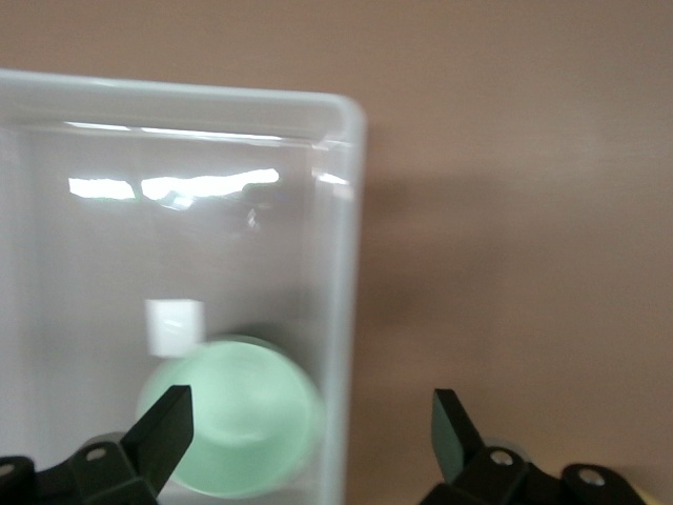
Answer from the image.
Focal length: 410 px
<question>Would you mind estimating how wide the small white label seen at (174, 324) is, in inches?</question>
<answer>1.8 inches.</answer>
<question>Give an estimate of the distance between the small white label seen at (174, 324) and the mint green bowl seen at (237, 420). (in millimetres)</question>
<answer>95 millimetres.</answer>
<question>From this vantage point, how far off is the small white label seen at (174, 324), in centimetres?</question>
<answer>32.1 centimetres.</answer>
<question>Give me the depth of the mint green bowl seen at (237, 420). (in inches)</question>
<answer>13.2 inches.</answer>
